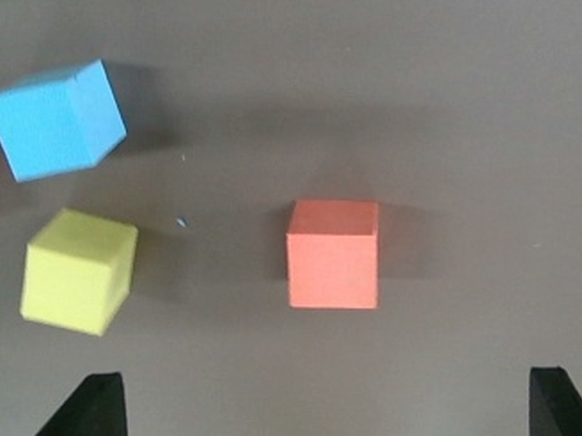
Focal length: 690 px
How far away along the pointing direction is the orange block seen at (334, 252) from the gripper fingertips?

31.4 centimeters

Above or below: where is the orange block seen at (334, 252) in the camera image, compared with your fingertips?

above

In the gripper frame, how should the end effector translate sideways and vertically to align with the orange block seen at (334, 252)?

1.4 centimeters left; 6.1 centimeters down

